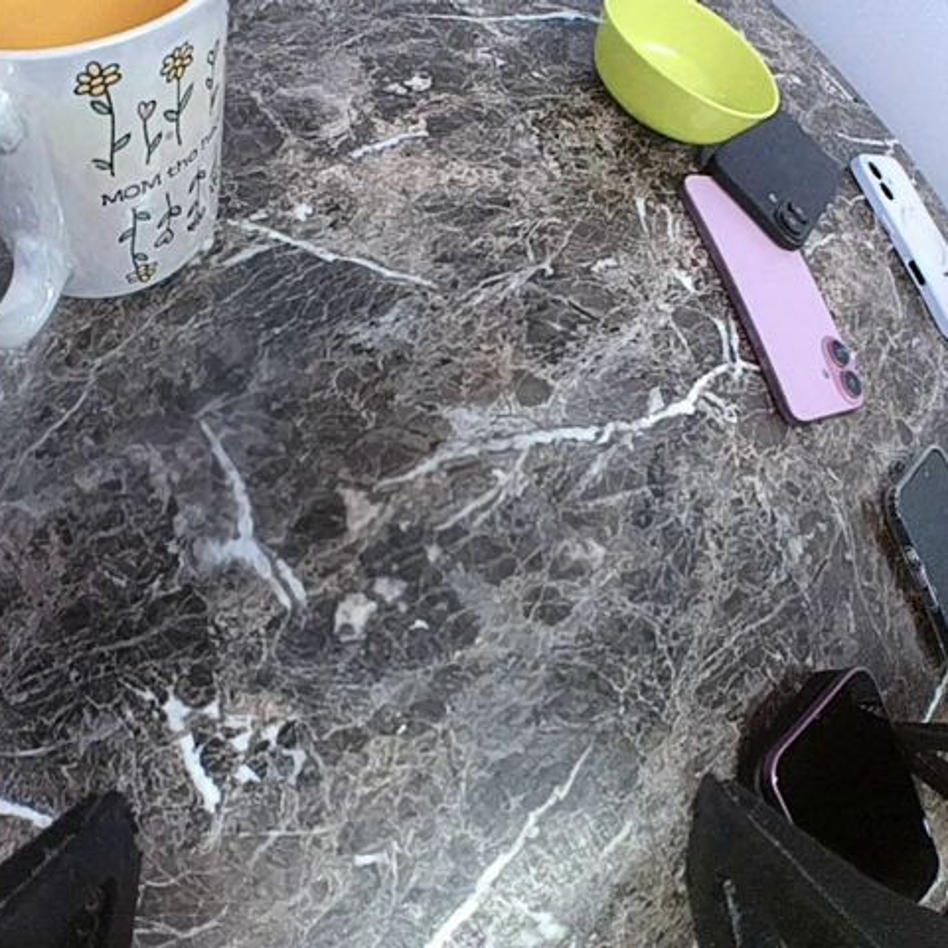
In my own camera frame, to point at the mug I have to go up.
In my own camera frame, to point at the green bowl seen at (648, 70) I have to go up.
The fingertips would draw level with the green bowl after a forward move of twenty-seven centimetres.
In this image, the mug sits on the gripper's left.
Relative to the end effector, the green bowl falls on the right.
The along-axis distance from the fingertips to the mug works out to ten centimetres.
